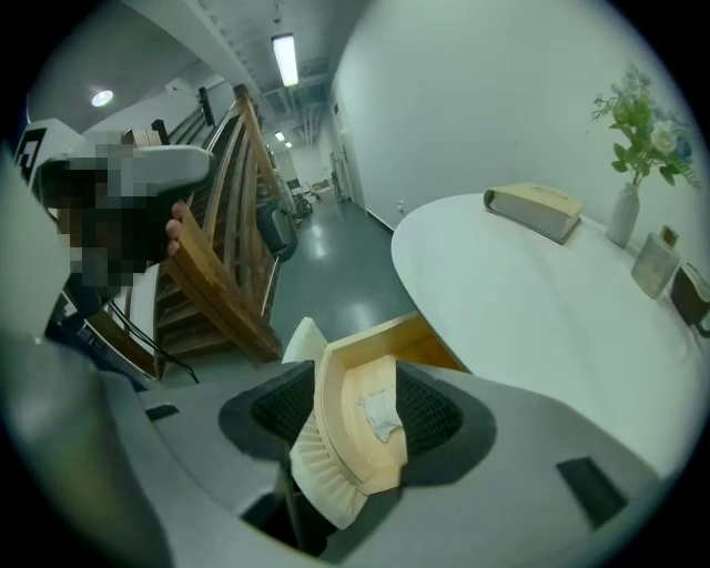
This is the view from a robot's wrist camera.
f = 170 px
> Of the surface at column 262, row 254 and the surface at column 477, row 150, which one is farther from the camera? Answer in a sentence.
Of the pair the surface at column 477, row 150 and the surface at column 262, row 254, the one farther out is the surface at column 262, row 254.
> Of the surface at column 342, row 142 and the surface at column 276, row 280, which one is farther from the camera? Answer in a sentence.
Of the pair the surface at column 276, row 280 and the surface at column 342, row 142, the one farther out is the surface at column 342, row 142.
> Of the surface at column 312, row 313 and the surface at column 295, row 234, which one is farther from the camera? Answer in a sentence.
Of the pair the surface at column 295, row 234 and the surface at column 312, row 313, the one farther out is the surface at column 295, row 234.
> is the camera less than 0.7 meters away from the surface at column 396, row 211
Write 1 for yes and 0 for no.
0
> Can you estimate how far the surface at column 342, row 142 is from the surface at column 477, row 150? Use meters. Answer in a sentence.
The surface at column 342, row 142 lies at a distance from the surface at column 477, row 150 of about 2.93 meters.
